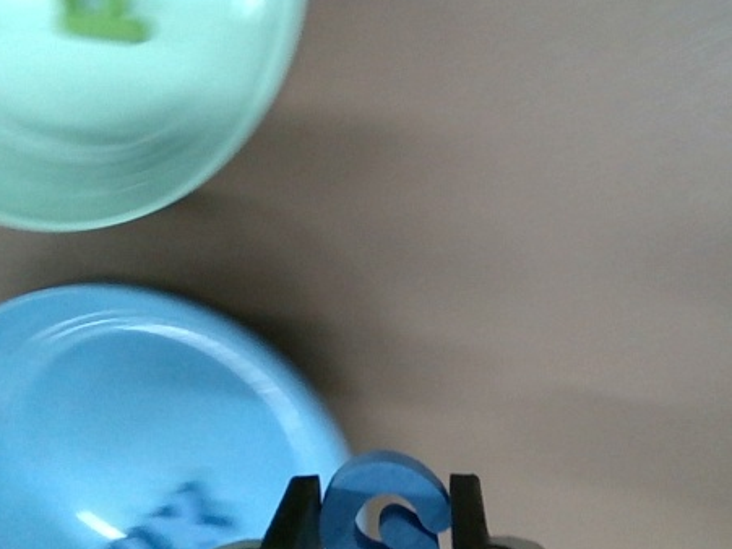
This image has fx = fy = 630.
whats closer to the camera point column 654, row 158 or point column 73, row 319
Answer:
Point column 654, row 158
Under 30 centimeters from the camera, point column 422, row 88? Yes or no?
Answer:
Yes
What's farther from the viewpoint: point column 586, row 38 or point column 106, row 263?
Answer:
Point column 106, row 263
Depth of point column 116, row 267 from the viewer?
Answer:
28.0 centimeters
